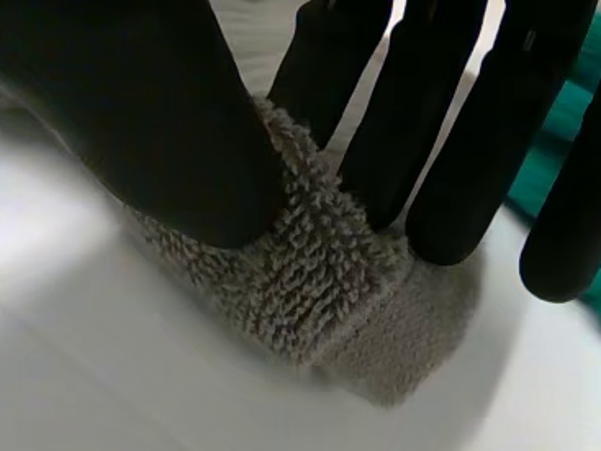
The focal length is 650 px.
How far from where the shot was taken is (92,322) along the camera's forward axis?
0.124 m

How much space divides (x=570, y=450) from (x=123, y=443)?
0.368 ft

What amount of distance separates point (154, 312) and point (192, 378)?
0.016 meters

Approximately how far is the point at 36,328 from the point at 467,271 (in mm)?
114

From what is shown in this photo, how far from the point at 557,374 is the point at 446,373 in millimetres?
41

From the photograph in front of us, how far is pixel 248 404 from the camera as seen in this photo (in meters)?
0.125

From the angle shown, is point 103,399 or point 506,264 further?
point 506,264

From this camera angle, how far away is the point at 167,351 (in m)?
0.127

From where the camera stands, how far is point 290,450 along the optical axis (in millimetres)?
122

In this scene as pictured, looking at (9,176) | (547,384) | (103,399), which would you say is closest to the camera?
(103,399)

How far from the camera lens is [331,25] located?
13.3cm

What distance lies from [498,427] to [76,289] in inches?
3.98

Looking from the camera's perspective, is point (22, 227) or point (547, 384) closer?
point (22, 227)

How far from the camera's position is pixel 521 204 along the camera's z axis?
214 millimetres

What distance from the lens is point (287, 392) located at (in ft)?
0.425

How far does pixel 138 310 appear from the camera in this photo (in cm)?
13.0

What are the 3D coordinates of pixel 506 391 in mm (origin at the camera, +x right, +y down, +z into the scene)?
(53, 43, 160)

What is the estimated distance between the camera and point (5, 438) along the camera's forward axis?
0.334 ft

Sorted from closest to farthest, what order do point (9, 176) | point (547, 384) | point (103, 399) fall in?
point (103, 399) < point (9, 176) < point (547, 384)

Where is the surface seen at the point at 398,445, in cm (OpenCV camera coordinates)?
(2.1, 4.7, 13.4)

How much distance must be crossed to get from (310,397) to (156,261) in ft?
0.140

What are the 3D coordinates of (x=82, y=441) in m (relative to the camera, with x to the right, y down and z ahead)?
(-0.036, 0.035, 0.106)
